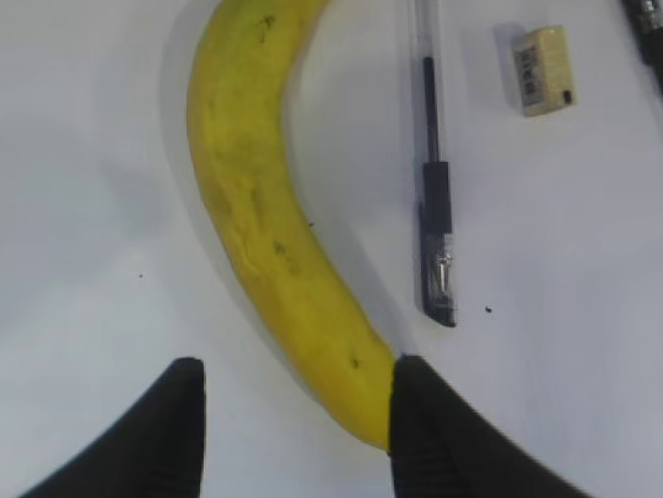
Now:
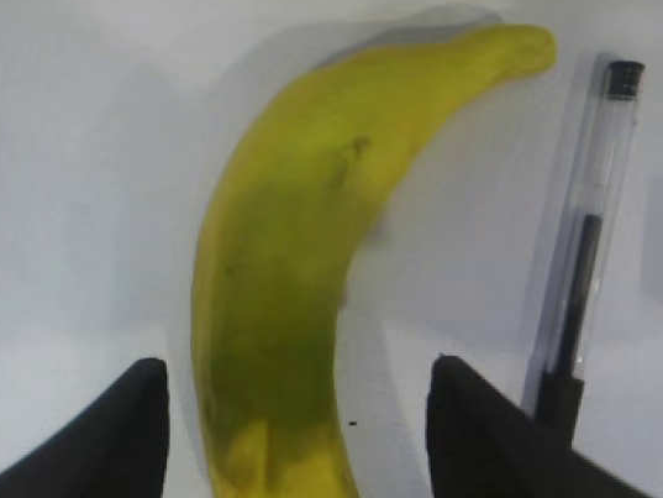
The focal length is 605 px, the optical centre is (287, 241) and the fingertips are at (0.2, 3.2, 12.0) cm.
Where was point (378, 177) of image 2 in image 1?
[284, 40]
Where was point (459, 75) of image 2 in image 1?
out of view
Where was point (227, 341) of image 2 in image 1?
[217, 146]
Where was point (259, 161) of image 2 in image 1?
[213, 40]
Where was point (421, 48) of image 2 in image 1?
out of view
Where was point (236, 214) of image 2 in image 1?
[206, 73]
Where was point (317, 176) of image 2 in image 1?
[248, 40]
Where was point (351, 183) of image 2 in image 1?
[268, 43]
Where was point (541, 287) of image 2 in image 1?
[407, 110]
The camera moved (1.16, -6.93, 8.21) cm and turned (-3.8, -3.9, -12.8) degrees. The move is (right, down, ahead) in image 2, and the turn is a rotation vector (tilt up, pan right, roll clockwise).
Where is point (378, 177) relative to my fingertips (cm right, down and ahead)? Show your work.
Match in image 1: (284, 40)
Lens distortion: small
Corrected for the turn = (284, 40) rotated by (3.8, 3.9, 12.8) degrees = (376, 3)
Disparity in y = 3 - 177 = -174 px
Pixels from centre = 3 - 241 = -238 px
Depth = (focal length × move down - pixels from centre × move ahead) / disparity = (605 × (-6.93) - (-238) × 8.21) / (-174) = (-4192.65 - (-1953.98)) / (-174) = -2238.67 / (-174) = 12.9 cm
Right of the camera = (x - centre x) × depth / focal length = (378 - 287) × 12.9 / 605 = 1.9 cm
Down from the camera = (y - centre y) × depth / focal length = (177 - 241) × 12.9 / 605 = -1.4 cm
Offset = (right, down, depth) - fingertips = (1.9, -1.4, 12.9) - (0.2, 3.2, 12.0) = (1.7, -4.6, 0.9) cm
Between the fingers? no
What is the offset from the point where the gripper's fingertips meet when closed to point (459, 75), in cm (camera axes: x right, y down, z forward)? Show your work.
Match in image 1: out of view, so can't triangulate
Depth by eye ≈ 13.4 cm
Right of the camera = (x - centre x) × depth / focal length = (459 - 287) × 13.4 / 605 = 3.8 cm
Down from the camera = (y - centre y) × depth / focal length = (75 - 241) × 13.4 / 605 = -3.7 cm
Offset = (right, down, depth) - fingertips = (3.8, -3.7, 13.4) - (0.2, 3.2, 12.0) = (3.6, -6.9, 1.4) cm
Between the fingers? no
